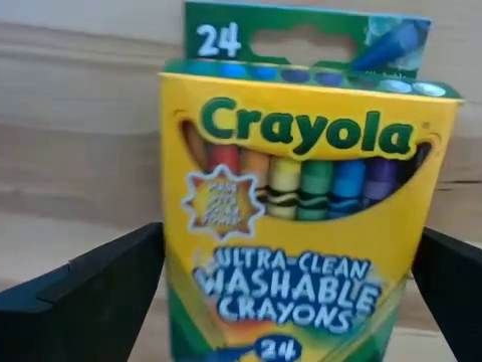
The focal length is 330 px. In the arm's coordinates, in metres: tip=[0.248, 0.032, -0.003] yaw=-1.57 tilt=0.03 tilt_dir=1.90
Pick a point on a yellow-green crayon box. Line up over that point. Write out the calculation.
Yellow-green crayon box: at (296, 211)
Where the gripper would land: (293, 240)
Gap right in the image ≈ -0.001 m
Gap up in the image ≈ 0.019 m
Image right, in the arm's axes = (cos(yaw), sin(yaw)) = (cos(-1.57), sin(-1.57)) = (0.001, -1.000)
Image up, in the arm's axes = (-sin(yaw), cos(yaw)) = (1.000, 0.001)
Move = gap right * image right + gap up * image up = -0.001 * (0.001, -1.000) + 0.019 * (1.000, 0.001) = (0.019, 0.001) m
Goal = tip + move = (0.248, 0.032) + (0.019, 0.001) = (0.267, 0.033) m
Length of the move = sqrt(0.019^2 + 0.001^2) = 0.019 m
Lined up before the move (within 0.02 m)? 0.019 < 0.02, so yes
